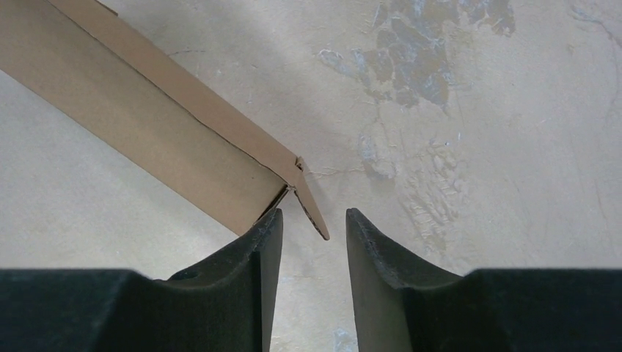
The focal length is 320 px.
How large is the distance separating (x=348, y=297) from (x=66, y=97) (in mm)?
242

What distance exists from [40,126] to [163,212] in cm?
11.4

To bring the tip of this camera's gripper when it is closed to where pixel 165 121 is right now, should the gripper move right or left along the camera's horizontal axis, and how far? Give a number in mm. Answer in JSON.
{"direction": "left", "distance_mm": 76}

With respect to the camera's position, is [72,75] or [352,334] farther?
[352,334]

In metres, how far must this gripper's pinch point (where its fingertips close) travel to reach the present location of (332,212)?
0.123

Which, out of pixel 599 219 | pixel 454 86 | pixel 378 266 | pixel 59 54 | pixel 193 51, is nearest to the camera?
pixel 378 266

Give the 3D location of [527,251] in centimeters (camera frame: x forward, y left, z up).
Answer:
(29.0, -19.3, -6.5)

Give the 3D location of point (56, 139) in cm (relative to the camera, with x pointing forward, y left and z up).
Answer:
(24.7, 20.5, 3.3)

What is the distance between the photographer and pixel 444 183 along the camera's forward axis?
0.277 m

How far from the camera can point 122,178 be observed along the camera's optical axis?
254mm

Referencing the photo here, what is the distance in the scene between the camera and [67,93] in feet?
0.519

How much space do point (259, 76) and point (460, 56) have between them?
0.171 m

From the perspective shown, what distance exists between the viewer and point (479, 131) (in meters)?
0.276

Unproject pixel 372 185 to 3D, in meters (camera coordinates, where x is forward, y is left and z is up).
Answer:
(0.272, -0.048, -0.004)

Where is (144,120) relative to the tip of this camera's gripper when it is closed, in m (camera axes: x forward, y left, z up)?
(0.013, 0.087, 0.046)

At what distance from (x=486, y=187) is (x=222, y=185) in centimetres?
23.0

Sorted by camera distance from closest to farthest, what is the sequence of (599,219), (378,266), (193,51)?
(378,266), (193,51), (599,219)

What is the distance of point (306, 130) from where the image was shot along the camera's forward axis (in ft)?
0.865

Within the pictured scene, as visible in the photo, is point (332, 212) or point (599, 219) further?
point (599, 219)

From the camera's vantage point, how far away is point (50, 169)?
0.249 metres

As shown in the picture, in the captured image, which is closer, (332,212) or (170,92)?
(170,92)

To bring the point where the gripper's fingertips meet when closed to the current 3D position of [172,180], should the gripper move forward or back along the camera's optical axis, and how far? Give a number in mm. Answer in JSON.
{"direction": "forward", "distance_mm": 19}

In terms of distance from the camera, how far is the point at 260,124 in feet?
0.853

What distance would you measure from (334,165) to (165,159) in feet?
0.455

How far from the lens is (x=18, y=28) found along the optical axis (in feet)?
0.497

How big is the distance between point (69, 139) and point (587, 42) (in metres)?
0.444

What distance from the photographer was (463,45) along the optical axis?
269 mm
